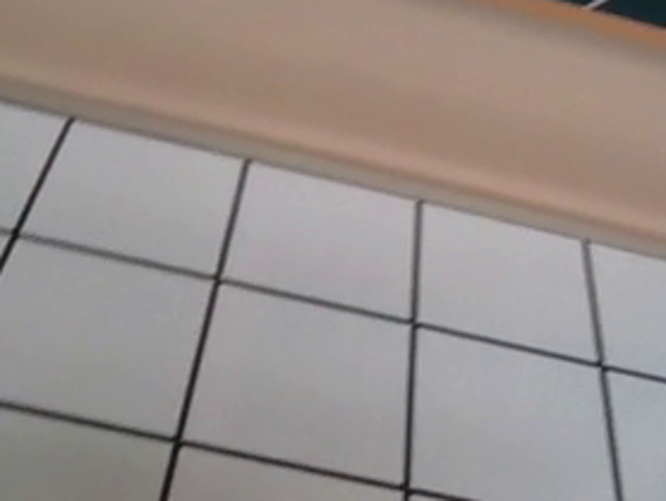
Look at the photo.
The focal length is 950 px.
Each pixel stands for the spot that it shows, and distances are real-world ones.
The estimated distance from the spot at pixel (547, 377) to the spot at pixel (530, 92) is 0.170 metres.
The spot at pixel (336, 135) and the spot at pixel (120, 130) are 0.127 metres apart.
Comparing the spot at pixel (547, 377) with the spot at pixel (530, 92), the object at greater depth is the spot at pixel (530, 92).
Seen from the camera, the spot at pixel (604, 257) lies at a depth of 0.549 metres.
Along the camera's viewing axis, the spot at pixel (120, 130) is 0.536 metres out.
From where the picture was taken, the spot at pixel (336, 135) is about 0.577 metres away.
